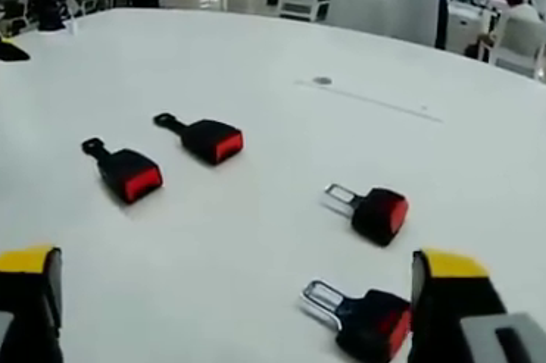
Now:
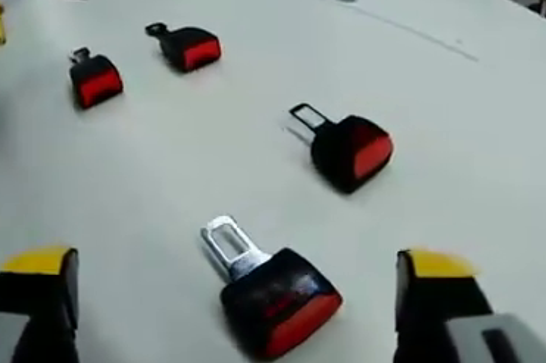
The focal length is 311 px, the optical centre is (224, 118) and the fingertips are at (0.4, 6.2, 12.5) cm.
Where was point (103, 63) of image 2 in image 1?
[142, 161]
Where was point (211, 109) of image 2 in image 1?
[253, 196]
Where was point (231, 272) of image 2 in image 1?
[338, 315]
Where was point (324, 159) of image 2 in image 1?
[363, 224]
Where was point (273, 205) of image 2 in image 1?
[337, 264]
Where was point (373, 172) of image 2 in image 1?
[399, 226]
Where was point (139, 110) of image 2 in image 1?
[186, 202]
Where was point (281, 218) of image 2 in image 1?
[347, 272]
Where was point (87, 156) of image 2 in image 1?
[155, 250]
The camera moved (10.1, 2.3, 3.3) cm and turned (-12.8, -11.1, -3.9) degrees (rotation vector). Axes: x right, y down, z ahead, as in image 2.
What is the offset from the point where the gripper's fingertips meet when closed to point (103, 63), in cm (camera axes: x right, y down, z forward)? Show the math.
Match in image 1: (142, 161)
Lens distortion: small
Without the rotation = (142, 161) rotated by (12.8, 11.1, 3.9) degrees = (204, 87)
Shift in x = 204 - 103 = 101 px
Pixels from centre = 204 - 224 = -20 px
Depth = (focal length · move right - pixels from centre · move ahead) / shift = (311 · 10.1 - (-20) · 3.3) / 101 = (3141.1 - (-66)) / 101 = 3207.1 / 101 = 31.8 cm
Right of the camera ≈ -13.2 cm
Down from the camera ≈ -6.0 cm
Offset = (right, down, depth) - fingertips = (-13.2, -6.0, 31.8) - (0.4, 6.2, 12.5) = (-13.6, -12.2, 19.3) cm
Would the fingertips close on that exact spot? no
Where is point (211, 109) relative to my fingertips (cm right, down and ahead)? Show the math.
Match in image 1: (253, 196)
Lens distortion: small
Without the rotation = (253, 196) rotated by (12.8, 11.1, 3.9) degrees = (311, 130)
Shift in x = 311 - 211 = 100 px
Pixels from centre = 311 - 224 = 87 px
Depth = (focal length · move right - pixels from centre · move ahead) / shift = (311 · 10.1 - 87 · 3.3) / 100 = (3141.1 - 287.1) / 100 = 2854 / 100 = 28.5 cm
Right of the camera = (x - centre x) · depth / focal length = (211 - 224) · 28.5 / 311 = -1.2 cm
Down from the camera = (y - centre y) · depth / focal length = (109 - 118) · 28.5 / 311 = -0.8 cm
Offset = (right, down, depth) - fingertips = (-1.2, -0.8, 28.5) - (0.4, 6.2, 12.5) = (-1.6, -7.0, 16.0) cm
Would the fingertips close on that exact spot? no
